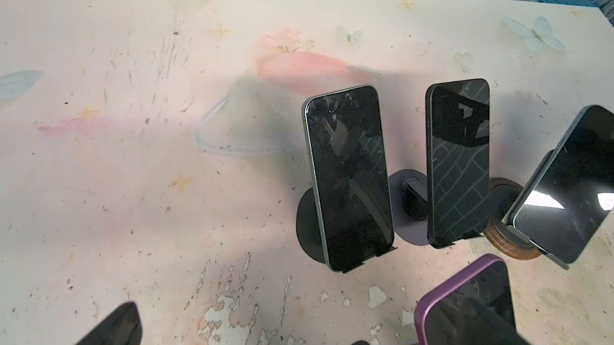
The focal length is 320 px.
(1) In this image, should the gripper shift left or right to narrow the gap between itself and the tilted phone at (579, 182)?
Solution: Right.
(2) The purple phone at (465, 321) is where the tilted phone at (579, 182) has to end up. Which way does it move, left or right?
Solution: Left.
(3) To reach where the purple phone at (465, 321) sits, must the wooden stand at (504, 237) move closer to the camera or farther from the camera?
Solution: Closer.
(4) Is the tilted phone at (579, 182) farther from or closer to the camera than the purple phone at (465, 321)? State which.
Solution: Farther.
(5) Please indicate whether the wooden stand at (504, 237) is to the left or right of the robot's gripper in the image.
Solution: Right.
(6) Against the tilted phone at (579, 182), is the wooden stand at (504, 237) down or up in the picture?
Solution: Down.
